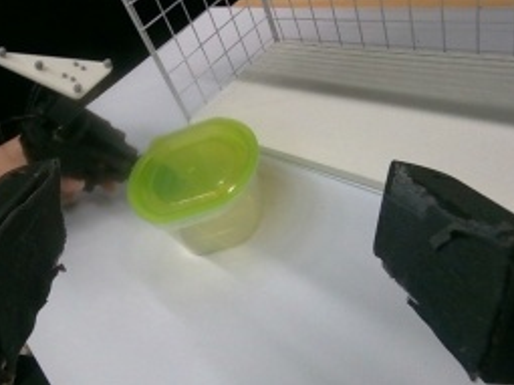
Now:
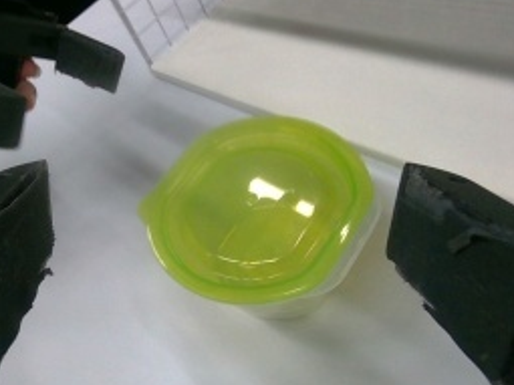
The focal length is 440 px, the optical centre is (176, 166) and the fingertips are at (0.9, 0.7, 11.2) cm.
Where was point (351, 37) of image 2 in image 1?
[367, 94]
